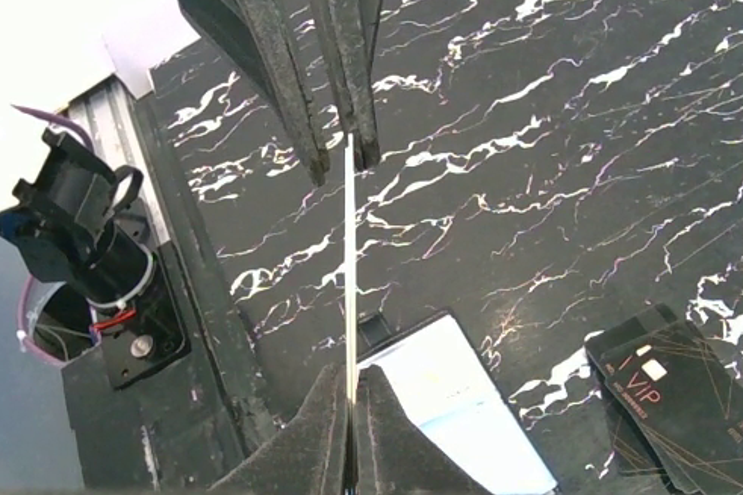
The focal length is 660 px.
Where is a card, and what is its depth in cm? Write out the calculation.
Location: (705, 423)
Edges: (655, 446), (730, 377)
Size in pixels = sqrt((730 - 655)^2 + (446 - 377)^2) = 102 px
Actual size ≈ 5.5 cm
Depth = focal length * actual size / size in pixels = 660 * 5.5 / 102 = 35.6 cm
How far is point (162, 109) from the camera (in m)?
0.70
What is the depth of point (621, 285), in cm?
41.6
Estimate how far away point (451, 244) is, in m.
0.48
